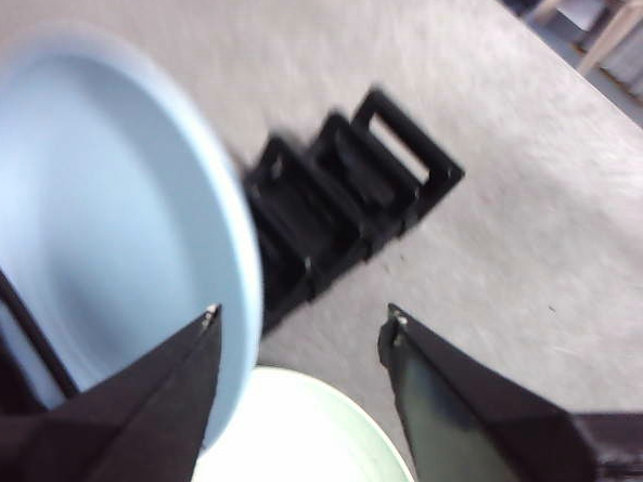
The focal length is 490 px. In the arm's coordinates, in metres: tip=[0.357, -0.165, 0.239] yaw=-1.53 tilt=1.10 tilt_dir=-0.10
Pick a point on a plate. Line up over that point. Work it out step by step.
Plate: pixel (106, 206)
Where the gripper would land: below the picture
Gap right in the picture: about -0.081 m
Gap up in the picture: about 0.111 m
Picture right, in the arm's axes = (cos(yaw), sin(yaw)) = (cos(-1.53), sin(-1.53)) = (0.041, -0.999)
Picture up, in the arm's axes = (-sin(yaw), cos(yaw)) = (0.999, 0.041)
Move = gap right * picture right + gap up * picture up = -0.081 * (0.041, -0.999) + 0.111 * (0.999, 0.041) = (0.108, 0.085) m
New position = tip + move = (0.357, -0.165) + (0.108, 0.085) = (0.465, -0.080) m
Length of the move = sqrt(0.108^2 + 0.085^2) = 0.137 m
Lined up before moving (within 0.02 m)? 0.137 >= 0.02, so no
